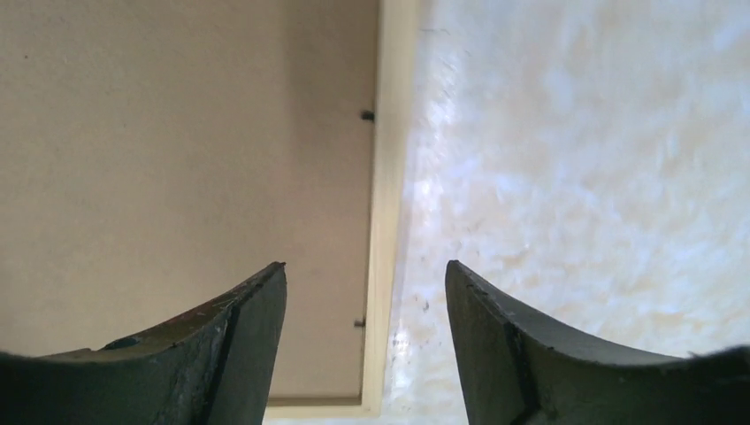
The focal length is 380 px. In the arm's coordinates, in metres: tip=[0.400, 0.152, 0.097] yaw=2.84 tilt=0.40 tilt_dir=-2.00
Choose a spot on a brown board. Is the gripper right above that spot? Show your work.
Brown board: pixel (186, 135)
Going straight down, the gripper lands at: (359, 187)
Gap right in the image ≈ -0.090 m
Gap up in the image ≈ 0.032 m
Image right, in the arm's axes = (cos(yaw), sin(yaw)) = (cos(2.84), sin(2.84)) = (-0.955, 0.297)
Image up, in the arm's axes = (-sin(yaw), cos(yaw)) = (-0.297, -0.955)
Move = gap right · image right + gap up · image up = -0.090 · (-0.955, 0.297) + 0.032 · (-0.297, -0.955) = (0.076, -0.057) m
New position = tip + move = (0.400, 0.152) + (0.076, -0.057) = (0.476, 0.095) m
Distance to move = √(0.076² + (-0.057)²) = 0.095 m
Lined up (within 0.02 m)? 0.095 ≥ 0.02, so no
